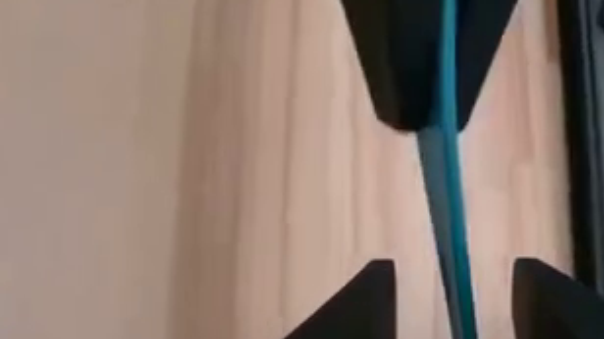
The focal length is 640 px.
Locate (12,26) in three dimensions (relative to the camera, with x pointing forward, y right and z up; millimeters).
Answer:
(240, -99, 50)

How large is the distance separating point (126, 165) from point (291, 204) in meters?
0.074

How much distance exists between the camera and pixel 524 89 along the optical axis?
40.6 centimetres

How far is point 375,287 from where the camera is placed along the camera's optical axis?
0.296 feet

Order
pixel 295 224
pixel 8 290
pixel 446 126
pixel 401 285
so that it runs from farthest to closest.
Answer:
pixel 401 285, pixel 295 224, pixel 8 290, pixel 446 126

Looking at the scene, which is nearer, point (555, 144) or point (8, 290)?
point (8, 290)

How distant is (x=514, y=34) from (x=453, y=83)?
1.123ft

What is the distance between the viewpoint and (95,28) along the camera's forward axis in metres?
0.256

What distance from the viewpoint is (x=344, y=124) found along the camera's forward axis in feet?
1.036

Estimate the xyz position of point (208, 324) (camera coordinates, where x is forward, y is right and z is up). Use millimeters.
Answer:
(262, -36, -62)

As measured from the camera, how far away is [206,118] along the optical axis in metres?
0.275

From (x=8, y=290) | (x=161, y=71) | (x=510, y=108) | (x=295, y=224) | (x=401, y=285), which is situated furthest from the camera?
(x=510, y=108)

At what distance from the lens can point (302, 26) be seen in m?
0.311

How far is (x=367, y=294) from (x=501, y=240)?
0.304 metres

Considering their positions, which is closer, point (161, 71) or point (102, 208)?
point (102, 208)

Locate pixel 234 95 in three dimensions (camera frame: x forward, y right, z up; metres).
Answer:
(0.285, -0.028, 0.032)

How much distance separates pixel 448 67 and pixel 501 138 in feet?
0.998

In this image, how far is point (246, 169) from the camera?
0.926 ft

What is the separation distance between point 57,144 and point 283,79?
102 millimetres

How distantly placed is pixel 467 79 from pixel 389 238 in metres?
0.227

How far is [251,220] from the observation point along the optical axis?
279 millimetres

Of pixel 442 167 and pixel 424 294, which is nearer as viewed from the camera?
pixel 442 167

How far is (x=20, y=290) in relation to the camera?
0.228 metres
